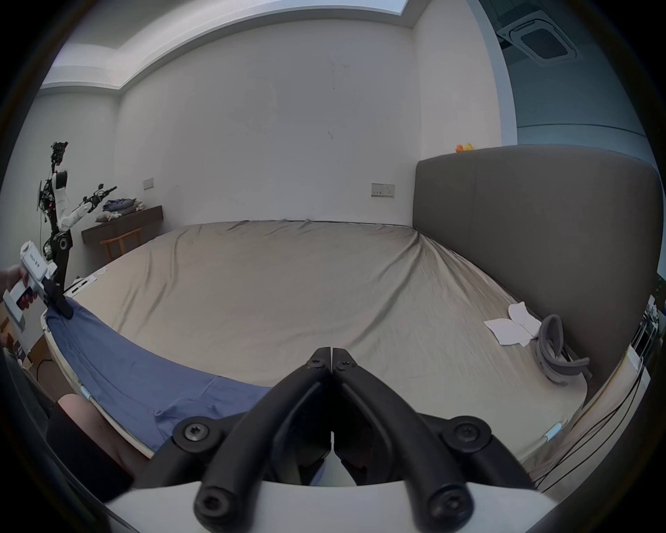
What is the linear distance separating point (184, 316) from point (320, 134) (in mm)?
1371

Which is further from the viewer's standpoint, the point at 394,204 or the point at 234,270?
the point at 394,204

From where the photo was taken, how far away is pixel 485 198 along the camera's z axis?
586 mm

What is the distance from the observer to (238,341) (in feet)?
1.147

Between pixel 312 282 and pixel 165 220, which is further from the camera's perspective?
pixel 165 220

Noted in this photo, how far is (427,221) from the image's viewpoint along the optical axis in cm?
113.3

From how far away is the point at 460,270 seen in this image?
0.668 m

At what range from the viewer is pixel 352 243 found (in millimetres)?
954

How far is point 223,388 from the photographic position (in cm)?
24.4

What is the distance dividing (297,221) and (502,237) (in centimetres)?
124.5

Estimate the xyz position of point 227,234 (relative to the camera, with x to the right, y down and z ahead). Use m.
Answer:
(-0.656, -0.202, 1.106)

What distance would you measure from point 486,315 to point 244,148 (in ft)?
5.567

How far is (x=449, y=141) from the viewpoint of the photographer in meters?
0.856

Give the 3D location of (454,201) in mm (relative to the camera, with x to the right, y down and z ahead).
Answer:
(599, -322, 818)

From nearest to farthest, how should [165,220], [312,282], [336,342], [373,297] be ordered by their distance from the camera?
[336,342] → [373,297] → [312,282] → [165,220]

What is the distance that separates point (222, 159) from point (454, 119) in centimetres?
162.2

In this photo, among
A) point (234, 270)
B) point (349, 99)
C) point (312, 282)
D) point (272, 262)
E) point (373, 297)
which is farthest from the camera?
point (349, 99)

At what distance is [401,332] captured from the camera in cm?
38.4

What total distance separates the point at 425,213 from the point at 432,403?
1.187m

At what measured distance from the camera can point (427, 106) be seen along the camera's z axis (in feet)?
3.240

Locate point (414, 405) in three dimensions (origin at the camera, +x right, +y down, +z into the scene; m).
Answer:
(0.122, 0.208, 0.230)

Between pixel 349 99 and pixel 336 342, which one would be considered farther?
pixel 349 99

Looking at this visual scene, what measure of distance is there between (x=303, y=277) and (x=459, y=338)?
0.466m
